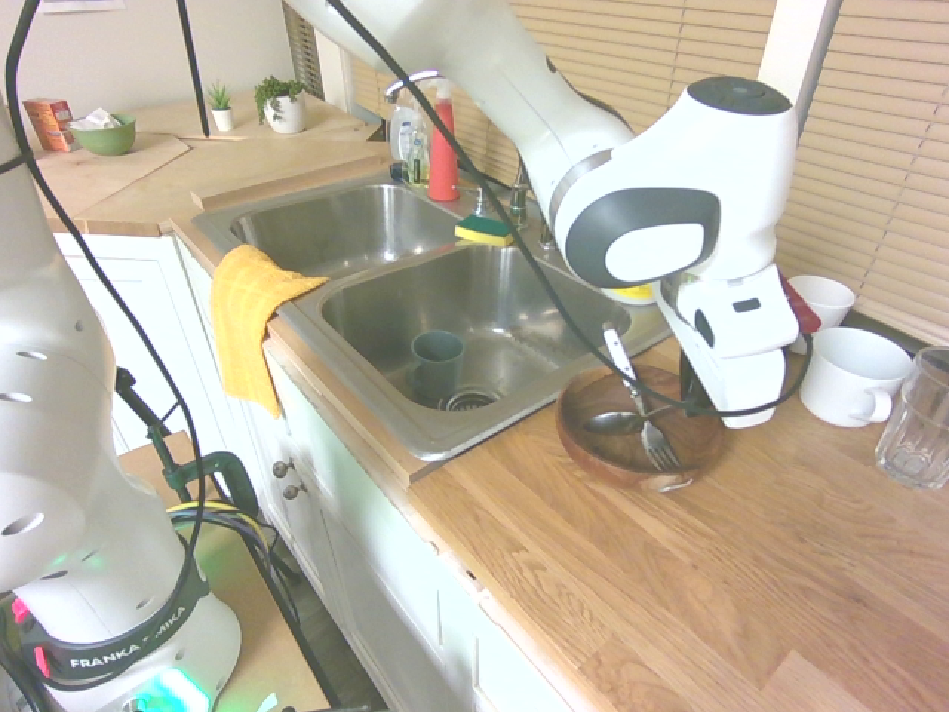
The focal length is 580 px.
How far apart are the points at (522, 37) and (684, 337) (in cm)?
30.0
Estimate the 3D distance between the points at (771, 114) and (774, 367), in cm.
18.7
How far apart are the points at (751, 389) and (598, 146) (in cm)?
22.3
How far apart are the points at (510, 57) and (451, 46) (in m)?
0.105
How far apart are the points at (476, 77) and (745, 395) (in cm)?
31.8
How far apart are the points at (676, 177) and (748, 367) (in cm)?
16.2
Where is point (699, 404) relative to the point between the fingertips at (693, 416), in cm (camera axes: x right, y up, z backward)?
-0.8, 1.6, 3.9
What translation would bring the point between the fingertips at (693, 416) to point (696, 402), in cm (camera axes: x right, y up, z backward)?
-1.3, 1.8, 4.2
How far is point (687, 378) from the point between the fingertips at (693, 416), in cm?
6.1
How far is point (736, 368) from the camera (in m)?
0.454
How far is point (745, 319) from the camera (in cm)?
44.6
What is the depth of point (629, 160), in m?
0.399
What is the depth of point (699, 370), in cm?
53.0
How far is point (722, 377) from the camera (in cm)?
45.9
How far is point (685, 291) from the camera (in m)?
0.469
